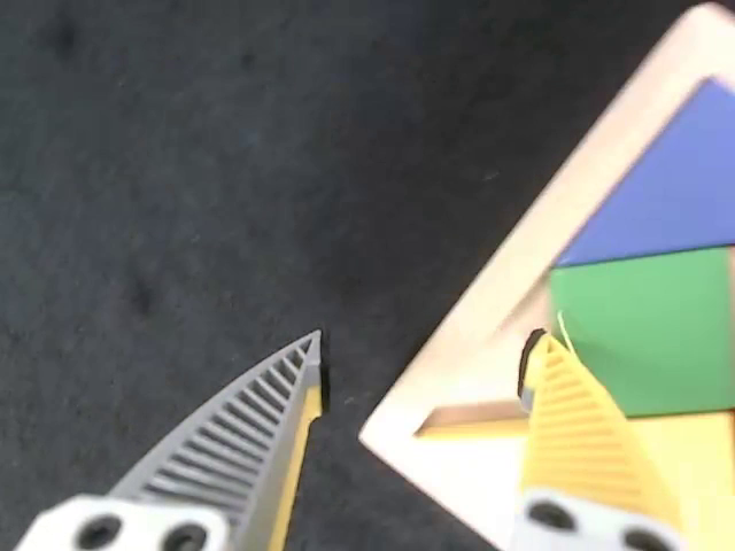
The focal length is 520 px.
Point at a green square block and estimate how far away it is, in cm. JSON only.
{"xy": [647, 320], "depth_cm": 11.7}
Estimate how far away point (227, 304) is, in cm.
14.2
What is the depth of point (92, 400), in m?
0.153
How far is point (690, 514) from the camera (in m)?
0.117
